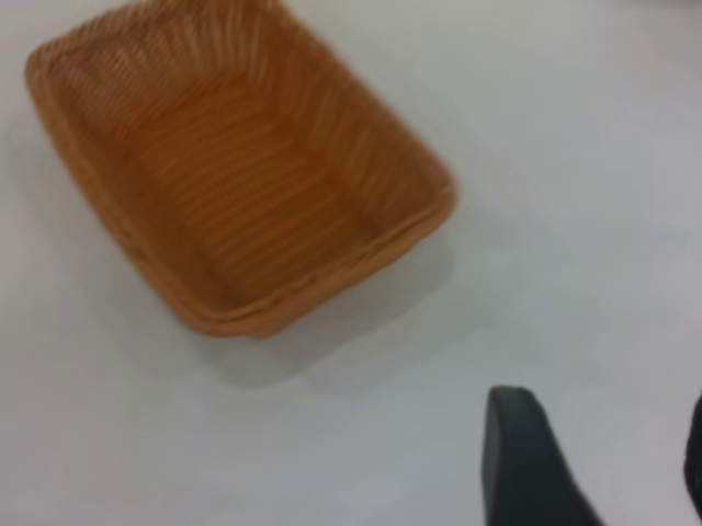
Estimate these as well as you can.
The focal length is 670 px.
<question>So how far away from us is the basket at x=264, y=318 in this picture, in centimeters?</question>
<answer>About 36.6 cm from the camera.</answer>
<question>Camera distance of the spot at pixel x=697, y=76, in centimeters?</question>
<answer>It's roughly 59.6 cm from the lens.</answer>
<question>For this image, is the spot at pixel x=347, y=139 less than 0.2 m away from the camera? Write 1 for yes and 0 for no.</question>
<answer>0</answer>
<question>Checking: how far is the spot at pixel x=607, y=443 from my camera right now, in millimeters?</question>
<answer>That's 434 mm.</answer>
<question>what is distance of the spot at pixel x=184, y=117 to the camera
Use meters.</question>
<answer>Close to 0.556 m.</answer>
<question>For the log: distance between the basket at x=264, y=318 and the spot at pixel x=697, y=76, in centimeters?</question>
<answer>Approximately 46.8 cm.</answer>
